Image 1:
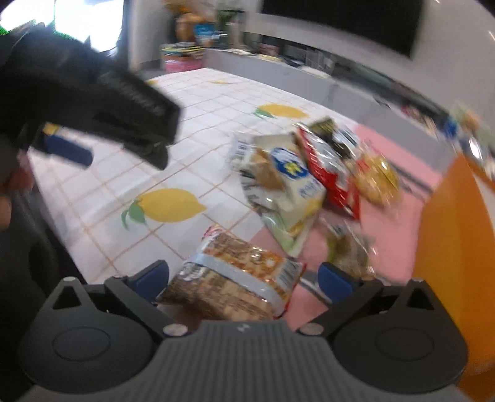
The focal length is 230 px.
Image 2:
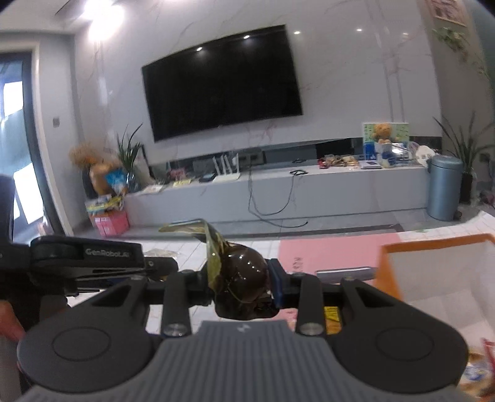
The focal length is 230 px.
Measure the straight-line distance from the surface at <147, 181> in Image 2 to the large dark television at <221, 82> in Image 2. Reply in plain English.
roughly 1086 millimeters
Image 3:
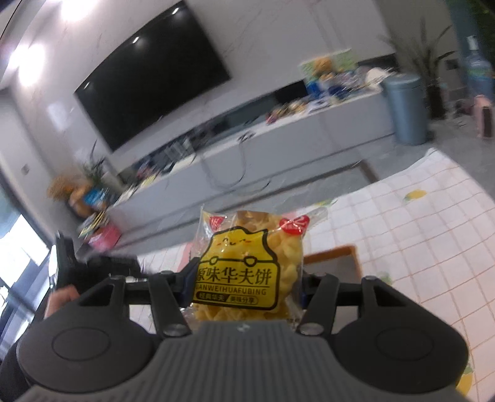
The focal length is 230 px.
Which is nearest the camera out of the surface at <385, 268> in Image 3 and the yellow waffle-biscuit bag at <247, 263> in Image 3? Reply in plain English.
The yellow waffle-biscuit bag at <247, 263> in Image 3, it seems.
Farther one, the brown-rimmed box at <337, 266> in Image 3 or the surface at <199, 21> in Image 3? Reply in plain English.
It's the surface at <199, 21> in Image 3.
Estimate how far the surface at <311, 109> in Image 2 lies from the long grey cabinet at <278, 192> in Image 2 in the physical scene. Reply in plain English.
Best guess: 655 millimeters.
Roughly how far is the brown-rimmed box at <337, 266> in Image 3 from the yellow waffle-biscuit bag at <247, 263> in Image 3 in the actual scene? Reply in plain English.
~172 millimeters
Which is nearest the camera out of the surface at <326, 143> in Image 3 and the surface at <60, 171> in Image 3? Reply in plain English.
Should be the surface at <326, 143> in Image 3.
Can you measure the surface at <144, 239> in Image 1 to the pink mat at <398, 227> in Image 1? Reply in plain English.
I'd say 295 millimeters.
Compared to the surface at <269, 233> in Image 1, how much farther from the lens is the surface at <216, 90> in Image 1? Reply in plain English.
Close to 268 millimeters.
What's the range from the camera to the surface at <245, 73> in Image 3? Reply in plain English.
The depth is 1382 millimeters.
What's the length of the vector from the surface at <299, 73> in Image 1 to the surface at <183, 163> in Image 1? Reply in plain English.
It comes to 1465 millimeters.
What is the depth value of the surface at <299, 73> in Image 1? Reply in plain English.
1361 millimeters, roughly.
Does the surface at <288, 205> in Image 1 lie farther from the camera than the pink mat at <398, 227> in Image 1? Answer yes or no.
no
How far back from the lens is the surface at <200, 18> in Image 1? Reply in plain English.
It's 1590 millimeters away.
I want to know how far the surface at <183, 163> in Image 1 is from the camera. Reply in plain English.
Looks like 276 millimeters.
